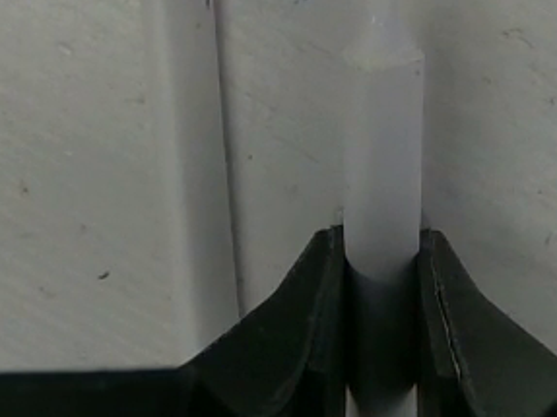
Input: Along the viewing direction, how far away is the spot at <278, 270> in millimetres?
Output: About 159 mm.
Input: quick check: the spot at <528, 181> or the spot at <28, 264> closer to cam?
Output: The spot at <528, 181> is closest.
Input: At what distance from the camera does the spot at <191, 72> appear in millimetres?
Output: That's 142 mm.
